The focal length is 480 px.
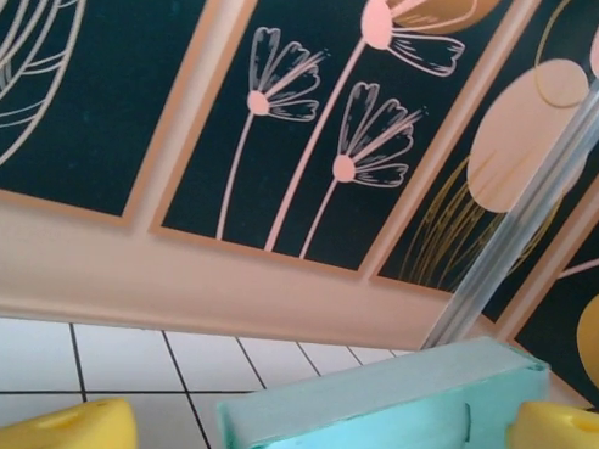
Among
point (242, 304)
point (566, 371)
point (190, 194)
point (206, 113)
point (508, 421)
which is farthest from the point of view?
point (566, 371)

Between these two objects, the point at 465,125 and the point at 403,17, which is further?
the point at 465,125

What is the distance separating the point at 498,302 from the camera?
32.89 inches

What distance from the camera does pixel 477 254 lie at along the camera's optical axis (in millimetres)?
841

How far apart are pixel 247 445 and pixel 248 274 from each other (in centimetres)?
44.9

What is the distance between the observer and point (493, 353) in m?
0.240

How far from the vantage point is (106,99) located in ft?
1.480

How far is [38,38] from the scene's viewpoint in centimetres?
40.6

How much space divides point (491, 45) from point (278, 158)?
0.323 m

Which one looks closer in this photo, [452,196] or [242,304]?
[242,304]

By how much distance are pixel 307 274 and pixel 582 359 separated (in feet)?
1.459

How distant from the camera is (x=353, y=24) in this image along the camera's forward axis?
526 mm

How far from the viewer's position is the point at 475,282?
33.56 inches

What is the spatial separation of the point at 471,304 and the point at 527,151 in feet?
0.933

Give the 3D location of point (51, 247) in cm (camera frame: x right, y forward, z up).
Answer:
(-24.9, 49.1, -2.4)

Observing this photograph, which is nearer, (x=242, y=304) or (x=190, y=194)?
(x=190, y=194)

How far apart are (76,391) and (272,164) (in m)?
0.306

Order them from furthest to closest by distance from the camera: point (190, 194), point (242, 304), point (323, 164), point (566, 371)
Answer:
point (566, 371)
point (242, 304)
point (323, 164)
point (190, 194)

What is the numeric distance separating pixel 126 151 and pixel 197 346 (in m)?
0.233

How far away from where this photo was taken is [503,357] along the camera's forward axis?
23.5 centimetres

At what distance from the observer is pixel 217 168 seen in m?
0.534

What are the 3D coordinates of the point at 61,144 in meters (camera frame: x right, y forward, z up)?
(-0.218, 0.451, 0.073)

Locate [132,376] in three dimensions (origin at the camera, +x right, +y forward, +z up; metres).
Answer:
(-0.163, 0.467, -0.148)
